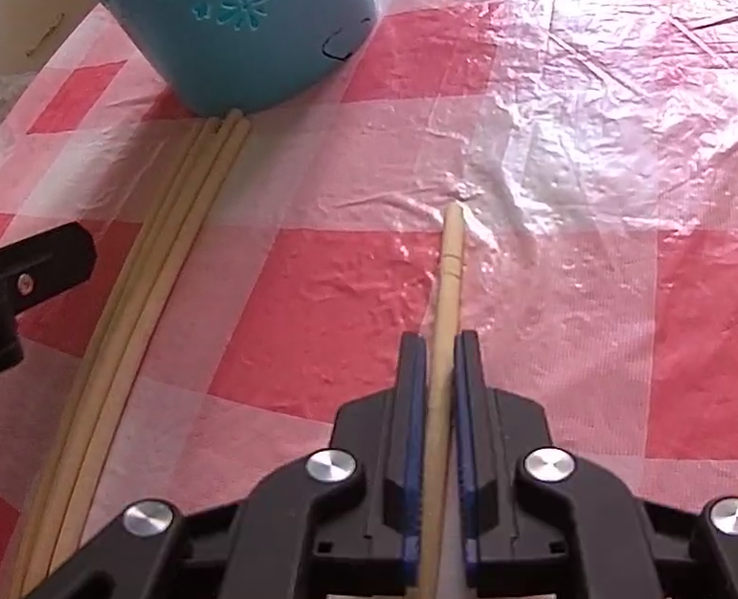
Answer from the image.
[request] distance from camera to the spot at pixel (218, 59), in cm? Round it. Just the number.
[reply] 20
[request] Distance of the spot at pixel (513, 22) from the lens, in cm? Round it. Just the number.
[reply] 20
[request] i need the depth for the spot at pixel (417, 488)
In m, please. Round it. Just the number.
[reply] 0.08
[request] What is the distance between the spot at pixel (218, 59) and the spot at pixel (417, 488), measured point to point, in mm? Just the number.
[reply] 177
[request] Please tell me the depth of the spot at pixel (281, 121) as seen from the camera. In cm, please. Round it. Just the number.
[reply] 21
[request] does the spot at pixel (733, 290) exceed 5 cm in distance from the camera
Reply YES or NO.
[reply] YES.
